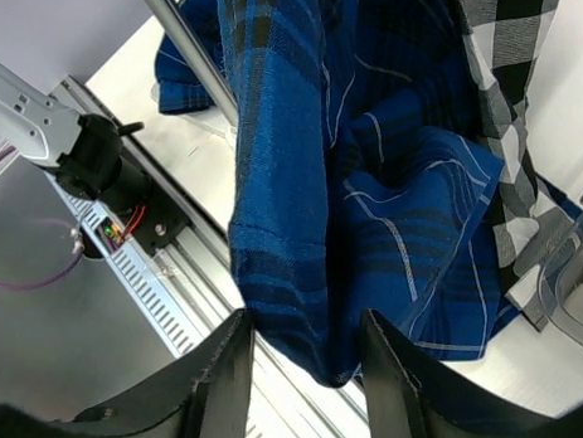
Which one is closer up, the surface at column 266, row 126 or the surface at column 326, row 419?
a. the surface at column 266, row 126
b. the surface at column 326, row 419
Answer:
a.
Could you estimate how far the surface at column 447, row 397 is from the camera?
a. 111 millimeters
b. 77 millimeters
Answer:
b.
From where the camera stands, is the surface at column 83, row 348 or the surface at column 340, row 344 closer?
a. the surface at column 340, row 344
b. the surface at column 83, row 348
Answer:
a.
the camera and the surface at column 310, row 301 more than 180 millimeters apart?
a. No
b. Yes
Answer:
a.
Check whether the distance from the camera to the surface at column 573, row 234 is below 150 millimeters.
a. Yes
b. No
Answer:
b.
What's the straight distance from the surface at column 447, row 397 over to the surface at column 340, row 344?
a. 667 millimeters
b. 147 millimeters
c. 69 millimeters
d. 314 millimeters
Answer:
c.
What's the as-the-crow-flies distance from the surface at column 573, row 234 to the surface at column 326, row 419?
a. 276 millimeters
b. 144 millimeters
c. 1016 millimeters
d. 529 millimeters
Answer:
a.
